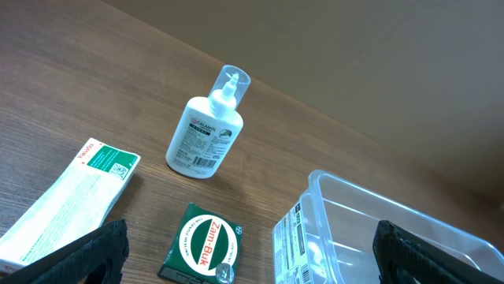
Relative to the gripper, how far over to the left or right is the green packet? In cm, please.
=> 4.2 left
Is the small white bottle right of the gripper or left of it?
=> left
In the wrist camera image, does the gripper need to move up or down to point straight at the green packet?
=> down
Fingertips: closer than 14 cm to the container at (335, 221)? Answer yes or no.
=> no
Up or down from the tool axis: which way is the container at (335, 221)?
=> down
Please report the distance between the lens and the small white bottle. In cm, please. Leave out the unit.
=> 25.9
